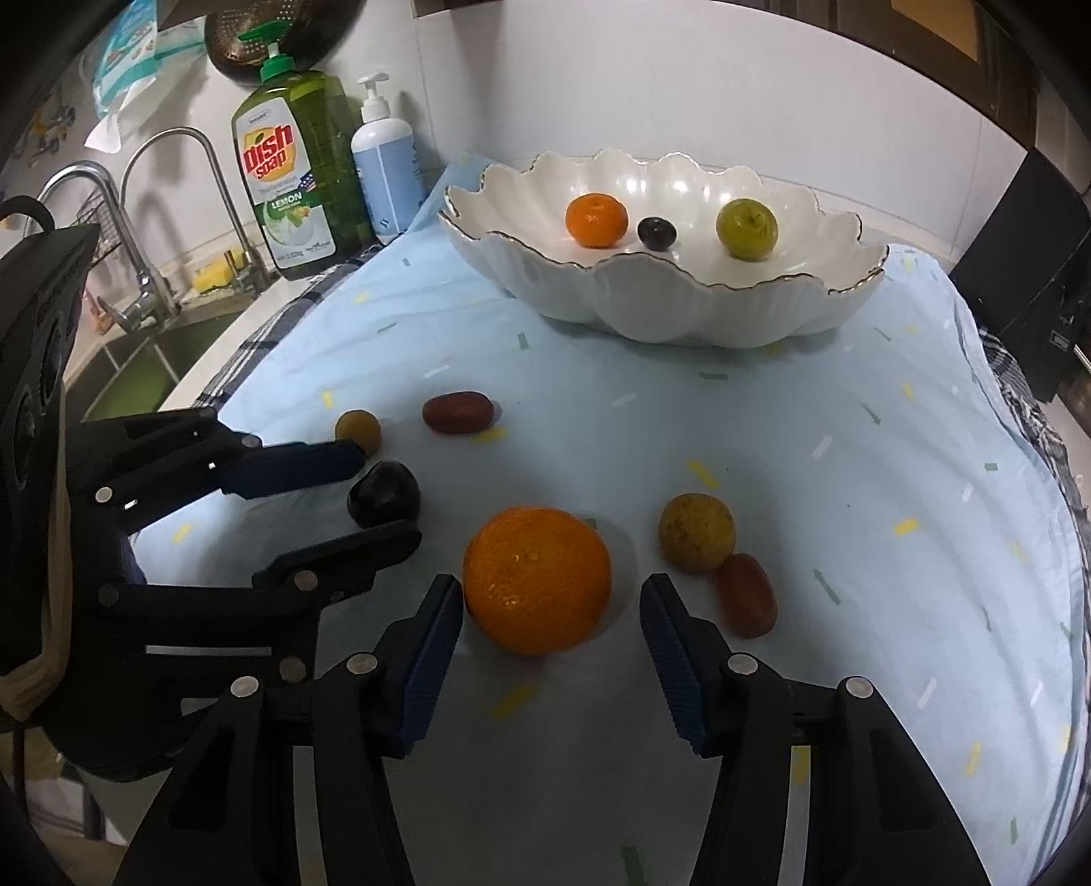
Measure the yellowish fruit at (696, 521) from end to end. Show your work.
Real span ≈ 2.6 cm
Edges: (696, 493), (696, 573)
Span in the image = 573 − 493 = 80 px
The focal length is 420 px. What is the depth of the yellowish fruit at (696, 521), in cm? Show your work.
Distance from the camera = focal length × real span ÷ span in the image = 420 × 2.6 ÷ 80 = 13.7 cm
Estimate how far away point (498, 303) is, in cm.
24.5
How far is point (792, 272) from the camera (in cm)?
23.6
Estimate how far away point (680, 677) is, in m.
0.079
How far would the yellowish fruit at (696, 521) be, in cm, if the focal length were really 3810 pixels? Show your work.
Distance from the camera = focal length × real span ÷ span in the image = 3810 × 2.6 ÷ 80 = 123.8 cm
